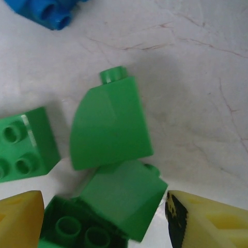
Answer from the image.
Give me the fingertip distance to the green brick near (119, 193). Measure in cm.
~0.9 cm
